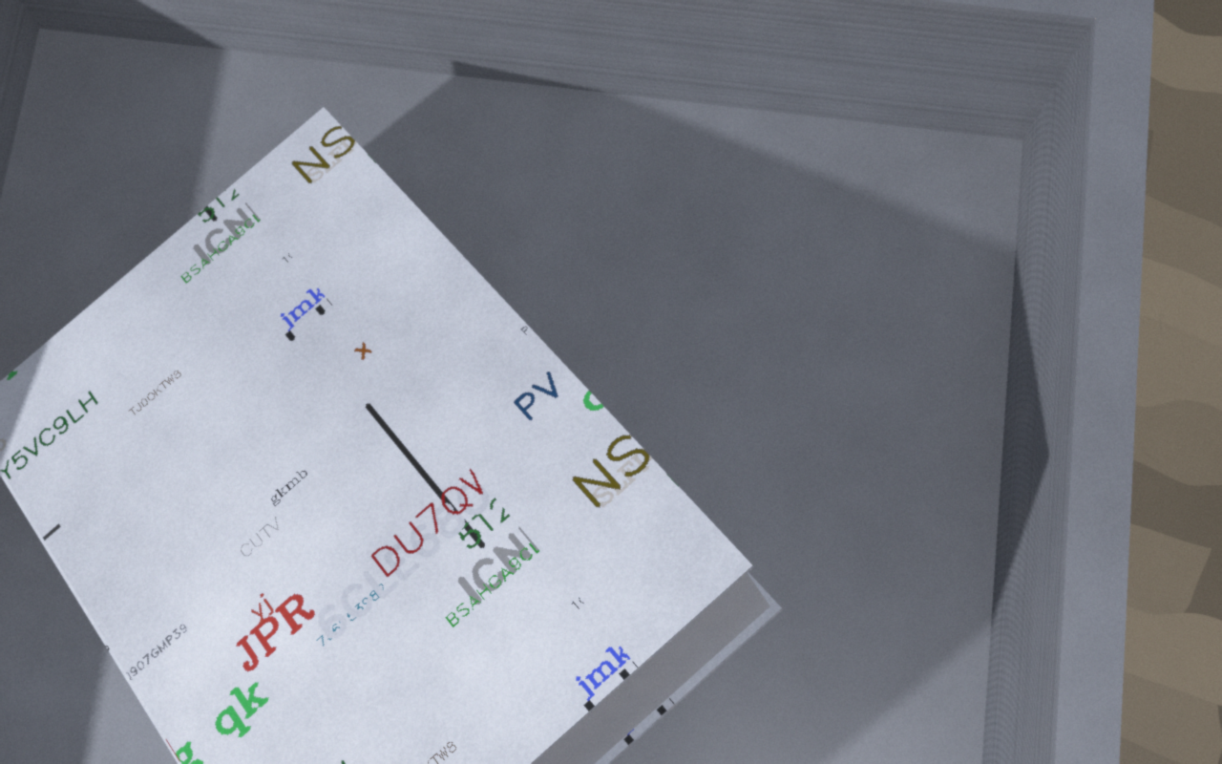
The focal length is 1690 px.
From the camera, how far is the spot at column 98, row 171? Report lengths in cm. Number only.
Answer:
46.0
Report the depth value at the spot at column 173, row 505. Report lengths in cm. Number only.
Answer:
38.5
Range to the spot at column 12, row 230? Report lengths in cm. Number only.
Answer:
45.6
